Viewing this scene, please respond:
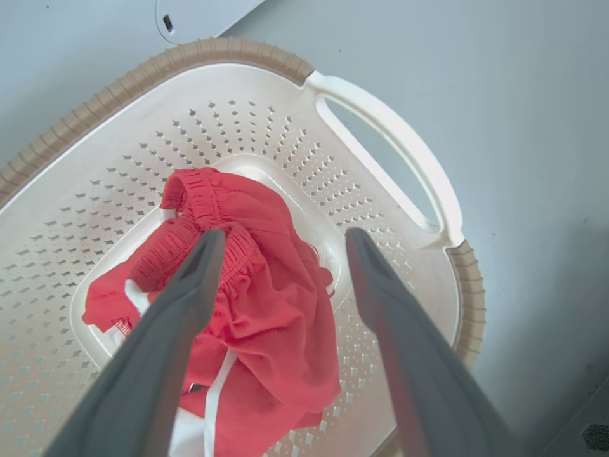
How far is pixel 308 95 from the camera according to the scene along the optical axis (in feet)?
0.63

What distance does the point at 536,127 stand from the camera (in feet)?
1.11

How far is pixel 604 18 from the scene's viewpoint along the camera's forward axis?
0.34 meters

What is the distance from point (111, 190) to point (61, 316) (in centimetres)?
12.1

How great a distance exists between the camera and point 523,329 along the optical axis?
1.149 ft

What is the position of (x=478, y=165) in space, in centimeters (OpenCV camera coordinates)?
(18.3, -6.7, 33.5)

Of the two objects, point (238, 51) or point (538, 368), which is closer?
point (238, 51)

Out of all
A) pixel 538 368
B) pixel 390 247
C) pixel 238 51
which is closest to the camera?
pixel 238 51

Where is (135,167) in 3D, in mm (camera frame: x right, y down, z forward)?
(-108, -39, 193)

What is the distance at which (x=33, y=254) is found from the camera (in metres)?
0.18

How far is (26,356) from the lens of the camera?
0.657 ft

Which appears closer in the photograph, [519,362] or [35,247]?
[35,247]

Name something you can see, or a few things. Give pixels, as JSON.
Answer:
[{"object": "clothes", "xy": [267, 305]}, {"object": "basket", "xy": [76, 120]}]

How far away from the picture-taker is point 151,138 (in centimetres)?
18.2

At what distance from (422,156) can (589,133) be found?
0.30m

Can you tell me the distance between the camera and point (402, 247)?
0.805ft

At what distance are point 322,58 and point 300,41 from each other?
0.03 m

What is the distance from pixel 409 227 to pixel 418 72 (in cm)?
19.6
